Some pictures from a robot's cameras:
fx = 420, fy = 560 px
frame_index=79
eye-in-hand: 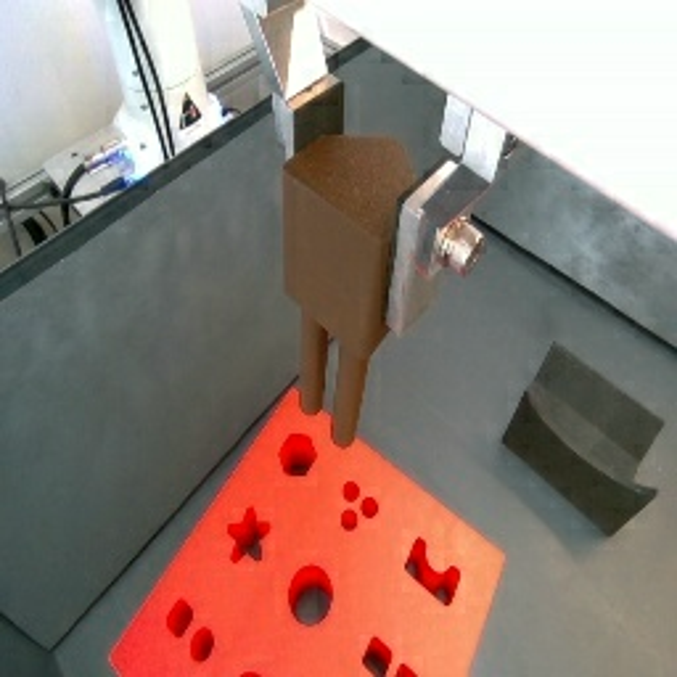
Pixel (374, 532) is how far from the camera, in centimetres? Somewhere near 36.0 cm.
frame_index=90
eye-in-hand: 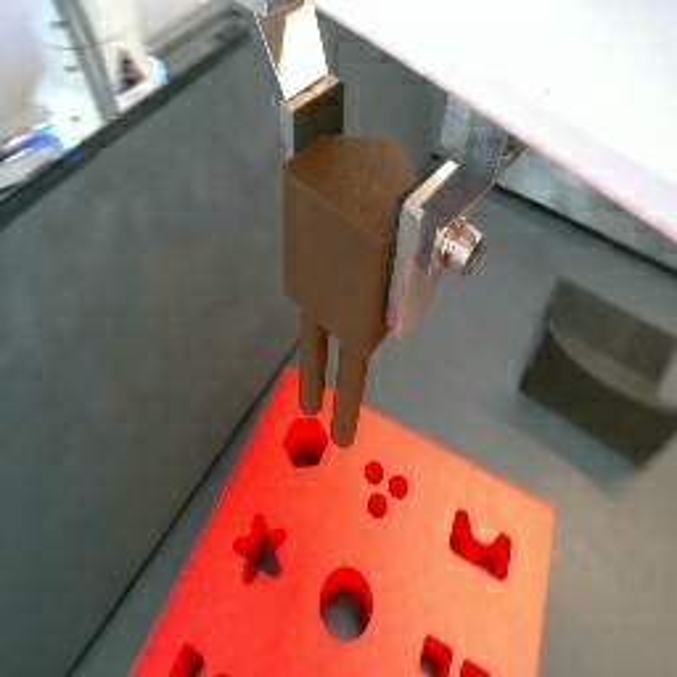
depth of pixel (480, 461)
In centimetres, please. Estimated at 38.2 cm.
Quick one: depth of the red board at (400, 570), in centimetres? That's 28.9 cm.
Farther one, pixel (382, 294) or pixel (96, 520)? I think pixel (96, 520).
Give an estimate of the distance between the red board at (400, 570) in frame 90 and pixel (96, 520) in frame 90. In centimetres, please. 22.8 cm or so.
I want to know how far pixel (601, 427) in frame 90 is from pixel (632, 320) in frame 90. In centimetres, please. Roughly 10.1 cm in a straight line.
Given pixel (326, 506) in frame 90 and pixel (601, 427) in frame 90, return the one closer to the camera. pixel (326, 506) in frame 90
